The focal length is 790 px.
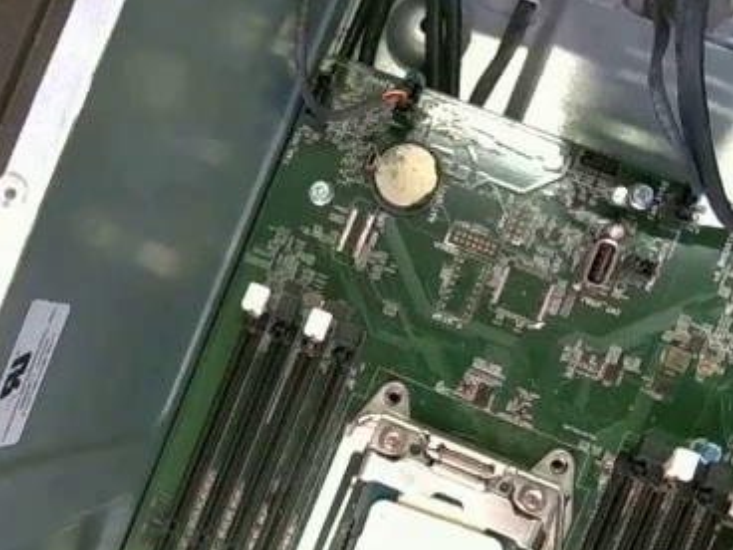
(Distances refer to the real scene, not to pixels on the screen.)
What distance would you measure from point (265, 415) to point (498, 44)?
0.486 feet

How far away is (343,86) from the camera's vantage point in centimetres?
26.4

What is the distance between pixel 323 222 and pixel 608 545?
13.5 centimetres

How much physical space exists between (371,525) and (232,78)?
0.441ft

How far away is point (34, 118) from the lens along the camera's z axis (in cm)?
10.9

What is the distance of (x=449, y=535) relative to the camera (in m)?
0.235

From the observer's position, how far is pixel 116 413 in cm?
20.3

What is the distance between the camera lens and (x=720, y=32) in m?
0.186

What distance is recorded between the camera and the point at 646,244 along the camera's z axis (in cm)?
25.3

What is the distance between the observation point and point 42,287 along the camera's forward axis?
14.0 centimetres

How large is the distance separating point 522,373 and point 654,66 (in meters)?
0.097

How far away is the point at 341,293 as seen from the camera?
10.06 inches

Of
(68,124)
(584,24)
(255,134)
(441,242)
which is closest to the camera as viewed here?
(68,124)

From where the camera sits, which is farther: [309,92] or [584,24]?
[584,24]

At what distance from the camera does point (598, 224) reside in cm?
25.5

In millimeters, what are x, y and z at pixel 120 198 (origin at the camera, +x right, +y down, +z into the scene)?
(-50, -15, 161)

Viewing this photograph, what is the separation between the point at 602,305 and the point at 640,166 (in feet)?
0.149

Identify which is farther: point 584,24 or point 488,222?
point 584,24

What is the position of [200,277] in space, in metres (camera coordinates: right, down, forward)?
(-0.049, 0.001, 0.231)

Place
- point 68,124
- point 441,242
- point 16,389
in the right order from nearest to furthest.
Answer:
point 68,124 < point 16,389 < point 441,242

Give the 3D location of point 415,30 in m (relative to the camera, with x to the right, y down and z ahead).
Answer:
(0.016, -0.083, 0.280)

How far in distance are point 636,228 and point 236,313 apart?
0.129 metres

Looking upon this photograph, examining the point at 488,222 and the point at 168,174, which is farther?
the point at 488,222
